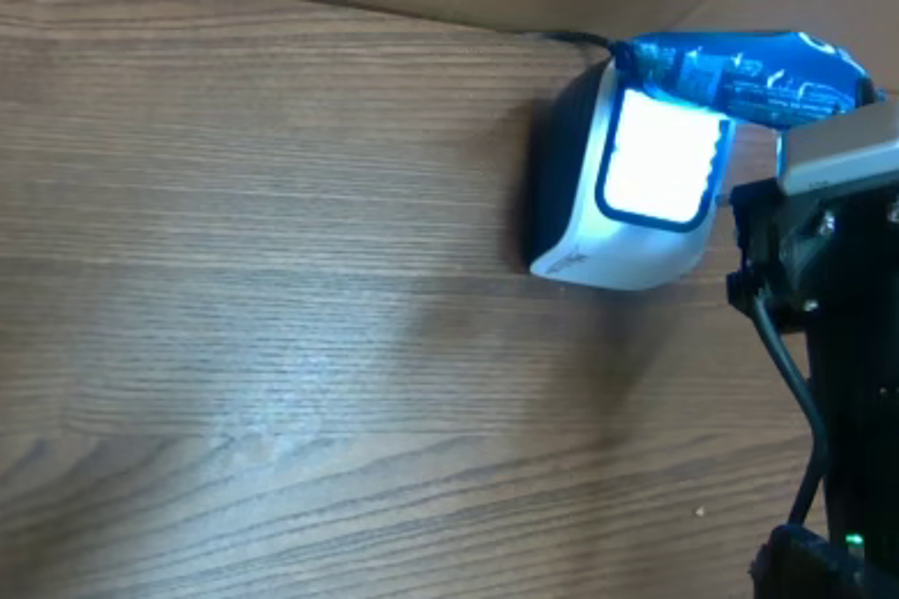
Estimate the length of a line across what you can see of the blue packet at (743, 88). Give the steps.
True size ≈ 3.8 cm
Endpoints: (743, 33), (743, 120)
Size in the image = 120 − 33 = 87 px
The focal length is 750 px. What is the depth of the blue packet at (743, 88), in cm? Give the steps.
Depth = focal length × true size ÷ size in the image = 750 × 3.8 ÷ 87 = 32.8 cm
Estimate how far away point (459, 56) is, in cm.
47.2
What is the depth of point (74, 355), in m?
0.38
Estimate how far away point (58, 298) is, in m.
0.38
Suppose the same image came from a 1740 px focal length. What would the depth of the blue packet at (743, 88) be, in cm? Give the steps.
Depth = focal length × true size ÷ size in the image = 1740 × 3.8 ÷ 87 = 76.0 cm
